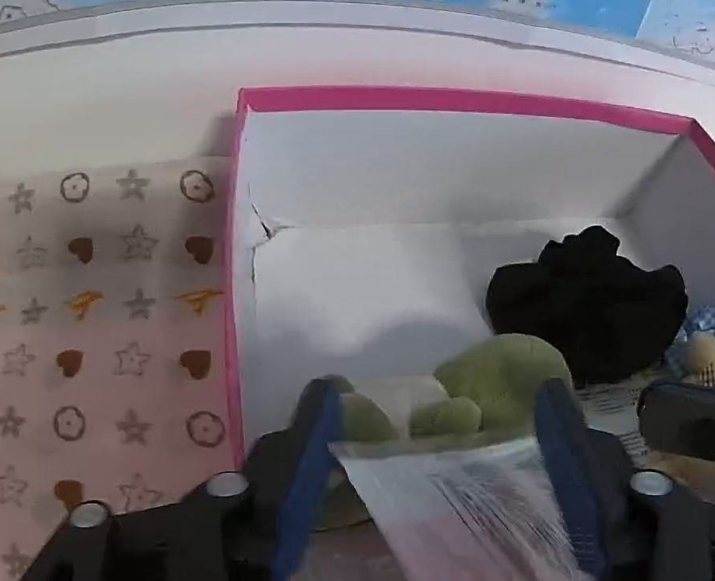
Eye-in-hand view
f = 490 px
* **pixel of the pink cloth:** <63, 342>
